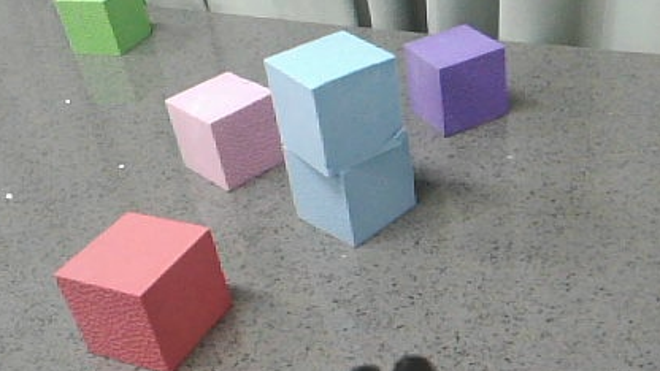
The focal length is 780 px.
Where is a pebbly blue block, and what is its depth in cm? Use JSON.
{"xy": [333, 84], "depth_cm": 45.1}
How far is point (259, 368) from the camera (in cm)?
43.6
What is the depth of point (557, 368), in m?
0.41
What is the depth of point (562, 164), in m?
0.57
